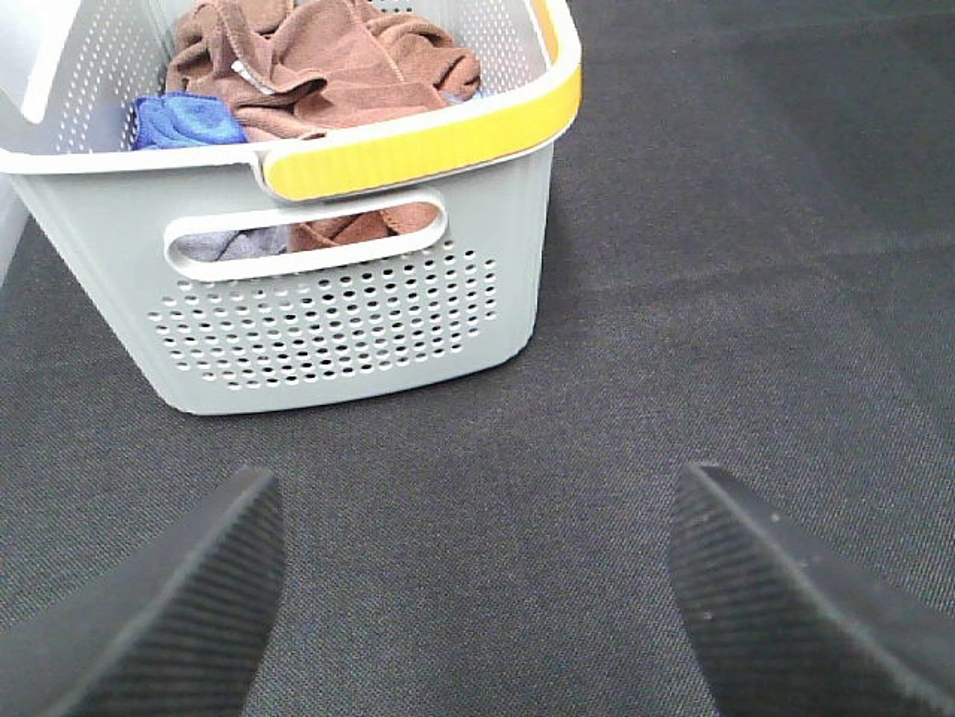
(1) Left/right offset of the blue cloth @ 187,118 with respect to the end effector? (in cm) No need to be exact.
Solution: left 18 cm
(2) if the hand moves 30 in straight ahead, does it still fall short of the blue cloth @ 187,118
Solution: no
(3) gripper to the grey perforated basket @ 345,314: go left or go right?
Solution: left
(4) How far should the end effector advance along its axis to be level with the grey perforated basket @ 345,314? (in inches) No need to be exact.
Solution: around 10 in
